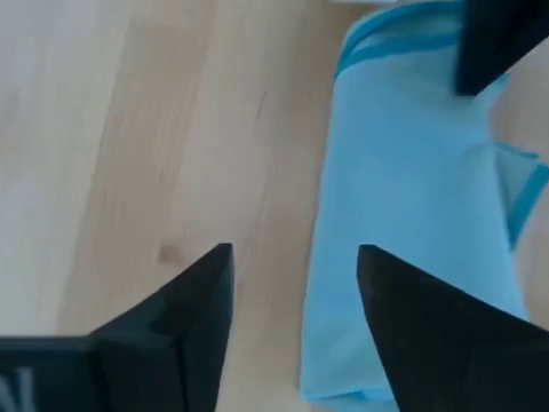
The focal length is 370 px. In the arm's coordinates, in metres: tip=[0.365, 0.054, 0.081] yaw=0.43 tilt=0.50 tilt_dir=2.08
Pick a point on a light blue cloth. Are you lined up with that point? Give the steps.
Light blue cloth: at (431, 189)
Going straight down, the gripper lands at: (281, 265)
Offset right in the picture: about 0.070 m
Offset up in the picture: about 0.035 m
Picture right, in the arm's axes = (cos(yaw), sin(yaw)) = (cos(0.43), sin(0.43)) = (0.909, 0.417)
Picture up, in the arm's axes = (-sin(yaw), cos(yaw)) = (-0.417, 0.909)
Move = offset right * picture right + offset up * picture up = 0.070 * (0.909, 0.417) + 0.035 * (-0.417, 0.909) = (0.049, 0.061) m
Target = tip + move = (0.365, 0.054) + (0.049, 0.061) = (0.414, 0.115) m
Length of the move = sqrt(0.049^2 + 0.061^2) = 0.078 m
Lined up (within 0.02 m)? 0.078 >= 0.02, so no
